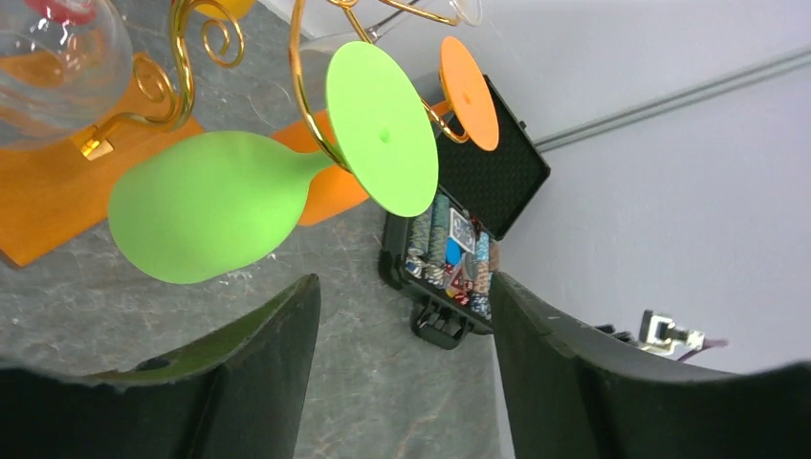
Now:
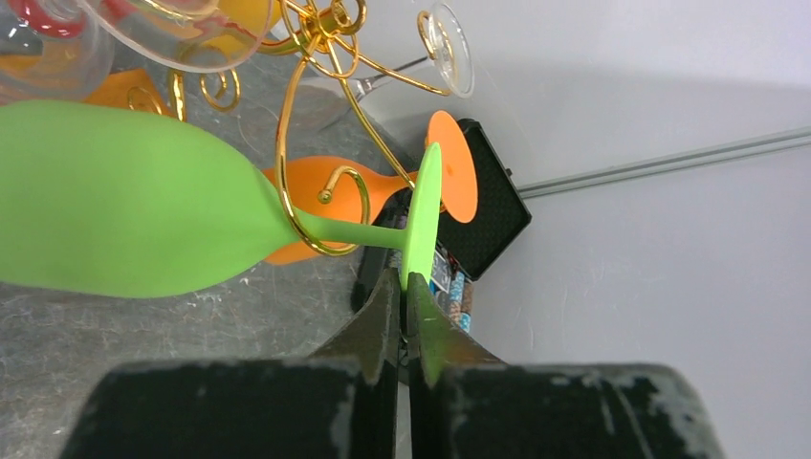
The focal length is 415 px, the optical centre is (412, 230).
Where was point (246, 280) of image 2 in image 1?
[273, 255]
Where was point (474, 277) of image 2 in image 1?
[498, 237]
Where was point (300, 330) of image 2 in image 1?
[332, 301]
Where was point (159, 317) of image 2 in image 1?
[194, 297]
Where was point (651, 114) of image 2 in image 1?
[667, 43]
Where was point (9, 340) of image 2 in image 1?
[58, 327]
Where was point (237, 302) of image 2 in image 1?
[268, 278]
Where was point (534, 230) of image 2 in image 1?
[554, 183]
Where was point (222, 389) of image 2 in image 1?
on the gripper
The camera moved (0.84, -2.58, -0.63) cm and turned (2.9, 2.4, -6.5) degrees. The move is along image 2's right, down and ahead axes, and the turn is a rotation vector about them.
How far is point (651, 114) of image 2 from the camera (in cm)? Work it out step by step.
Same point in image 1: (667, 43)
Lens distortion: small
Without the rotation = (667, 43) rotated by (-2.9, -2.4, 6.5) degrees = (656, 99)
Shift in y = 99 - 114 = -15 px
Pixels from centre = 99 - 230 = -131 px
Depth = (focal length * move down - pixels from centre * move ahead) / shift = (415 * (-2.58) - (-131) * (-0.63)) / (-15) = (-1070.7 - 82.53) / (-15) = -1153.23 / (-15) = 76.9 cm
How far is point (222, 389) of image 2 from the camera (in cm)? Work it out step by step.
Same point in image 1: it moves with the camera, so can't triangulate
Depth ~ 3.2 cm
